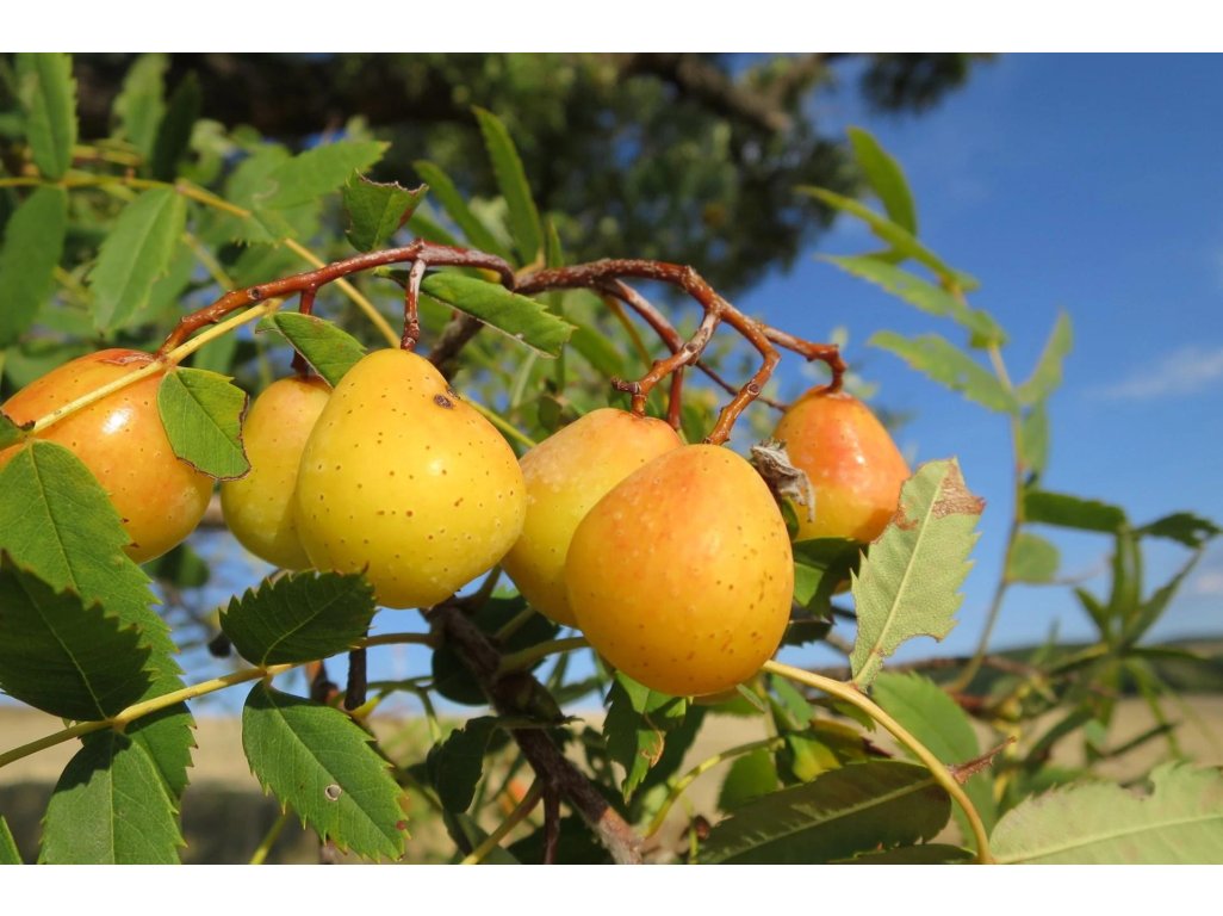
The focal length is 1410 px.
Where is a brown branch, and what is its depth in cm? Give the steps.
Pixel: (535, 738)
Endpoints: (440, 605), (633, 864)
Size in pixels = √((633 - 440)² + (864 - 605)²) = 323 px
Actual size ≈ 4.5 cm
Distance = focal length · actual size / size in pixels = 1410 · 4.5 / 323 = 19.6 cm
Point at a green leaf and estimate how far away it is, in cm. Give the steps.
Pixel: (833, 817)
Endpoints: (703, 847), (943, 792)
Size in pixels = √((943 - 703)² + (847 - 792)²) = 246 px
Actual size ≈ 3.0 cm
Distance = focal length · actual size / size in pixels = 1410 · 3.0 / 246 = 17.2 cm
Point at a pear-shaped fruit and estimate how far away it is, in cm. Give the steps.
Pixel: (407, 484)
Endpoints: (360, 363), (451, 592)
Size in pixels = √((451 - 360)² + (592 - 363)²) = 246 px
Actual size ≈ 2.6 cm
Distance = focal length · actual size / size in pixels = 1410 · 2.6 / 246 = 14.9 cm
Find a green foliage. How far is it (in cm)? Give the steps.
Pixel: (906, 551)
Endpoints: (862, 684), (957, 466)
Size in pixels = √((957 - 862)² + (684 - 466)²) = 238 px
Actual size ≈ 2.9 cm
Distance = focal length · actual size / size in pixels = 1410 · 2.9 / 238 = 17.2 cm
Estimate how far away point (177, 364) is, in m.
0.16
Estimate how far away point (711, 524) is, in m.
0.15
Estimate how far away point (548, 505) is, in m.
0.16
